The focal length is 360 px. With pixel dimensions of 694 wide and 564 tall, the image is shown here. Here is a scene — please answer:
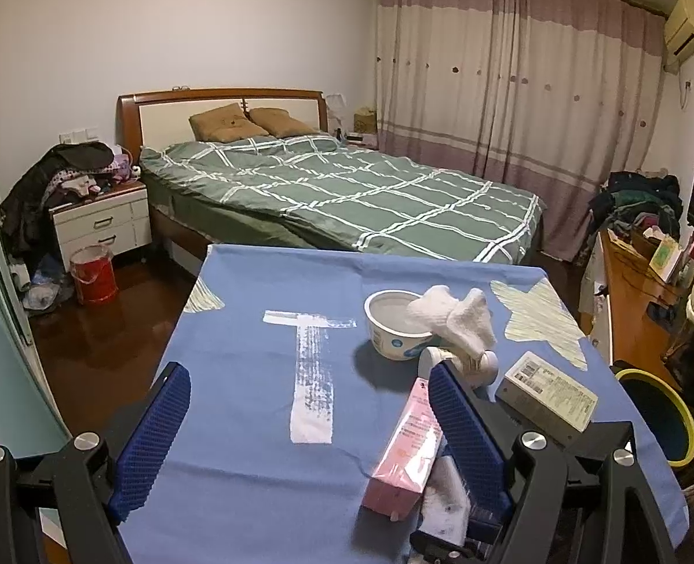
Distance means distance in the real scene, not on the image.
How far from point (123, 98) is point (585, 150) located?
3.515 m

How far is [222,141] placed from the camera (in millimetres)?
2059

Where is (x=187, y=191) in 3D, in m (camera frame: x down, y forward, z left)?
(-0.441, 1.559, 0.760)

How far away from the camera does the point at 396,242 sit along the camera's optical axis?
3.690 ft

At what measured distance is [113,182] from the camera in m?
1.652

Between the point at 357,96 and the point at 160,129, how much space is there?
2.235 m

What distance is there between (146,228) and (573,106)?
3.397 meters

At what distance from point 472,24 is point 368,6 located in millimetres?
1201

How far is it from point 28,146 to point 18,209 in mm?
447

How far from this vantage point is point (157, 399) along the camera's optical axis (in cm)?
9.2

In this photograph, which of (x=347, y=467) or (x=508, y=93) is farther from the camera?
(x=508, y=93)

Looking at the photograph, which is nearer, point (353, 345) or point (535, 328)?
point (353, 345)

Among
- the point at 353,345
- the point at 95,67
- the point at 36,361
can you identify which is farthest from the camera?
the point at 95,67

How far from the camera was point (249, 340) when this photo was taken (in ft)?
1.349

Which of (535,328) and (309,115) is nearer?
(535,328)

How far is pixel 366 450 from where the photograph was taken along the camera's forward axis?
11.76 inches

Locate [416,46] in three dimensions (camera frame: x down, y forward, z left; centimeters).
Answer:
(-230.8, 292.6, -76.1)

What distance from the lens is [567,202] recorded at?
261.5cm

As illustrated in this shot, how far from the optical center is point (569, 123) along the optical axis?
2404 mm

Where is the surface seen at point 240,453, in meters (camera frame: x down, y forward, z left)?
(0.151, 0.276, 0.089)

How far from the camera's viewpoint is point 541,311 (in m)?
0.545

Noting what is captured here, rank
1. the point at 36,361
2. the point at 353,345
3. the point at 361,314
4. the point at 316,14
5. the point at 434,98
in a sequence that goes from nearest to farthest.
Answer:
the point at 353,345 → the point at 361,314 → the point at 36,361 → the point at 316,14 → the point at 434,98

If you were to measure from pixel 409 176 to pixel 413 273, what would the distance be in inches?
66.03
